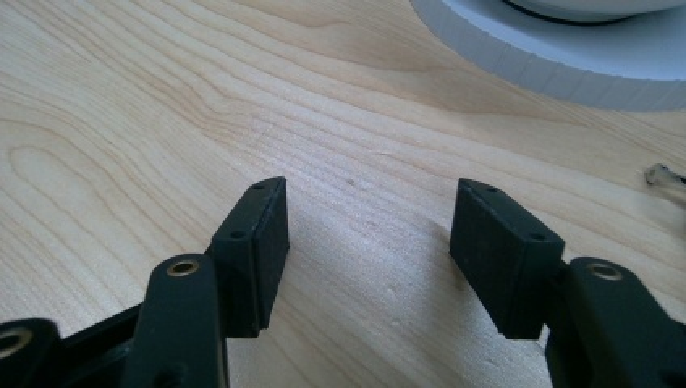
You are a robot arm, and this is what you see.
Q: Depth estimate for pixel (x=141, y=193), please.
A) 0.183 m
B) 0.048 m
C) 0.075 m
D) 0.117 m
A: D) 0.117 m
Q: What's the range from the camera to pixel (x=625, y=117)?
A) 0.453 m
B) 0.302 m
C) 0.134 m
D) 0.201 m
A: C) 0.134 m
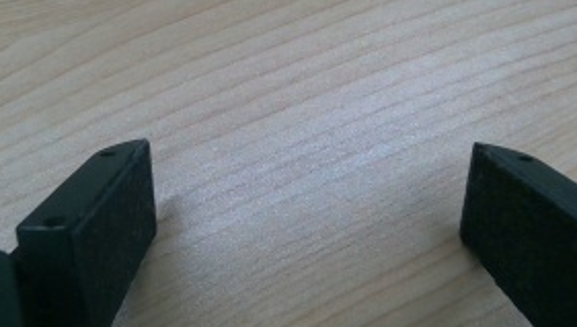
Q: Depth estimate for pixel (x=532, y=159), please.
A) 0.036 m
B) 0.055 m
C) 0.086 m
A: C) 0.086 m
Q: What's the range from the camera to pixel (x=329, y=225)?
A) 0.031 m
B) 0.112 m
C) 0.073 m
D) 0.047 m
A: B) 0.112 m
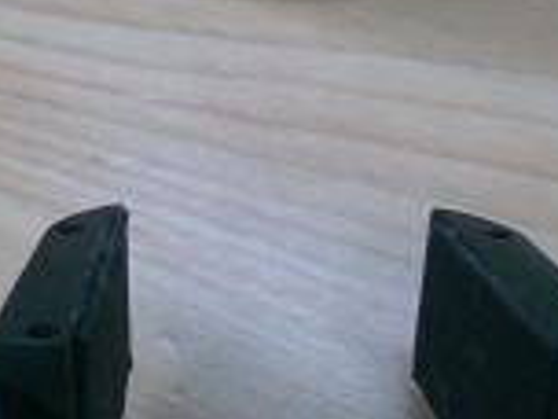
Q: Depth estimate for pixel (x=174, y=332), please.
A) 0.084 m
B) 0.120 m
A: B) 0.120 m
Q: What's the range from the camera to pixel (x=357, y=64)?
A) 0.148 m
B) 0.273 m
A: A) 0.148 m
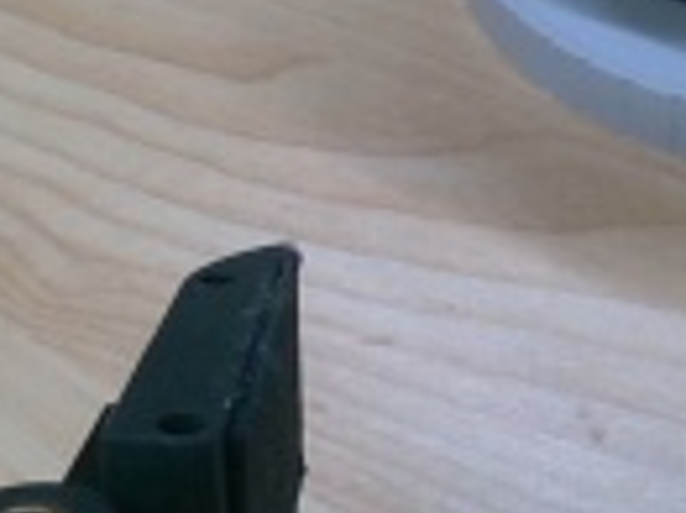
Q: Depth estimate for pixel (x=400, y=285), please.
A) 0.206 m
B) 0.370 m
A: A) 0.206 m
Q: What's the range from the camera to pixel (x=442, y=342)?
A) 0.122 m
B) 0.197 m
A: B) 0.197 m
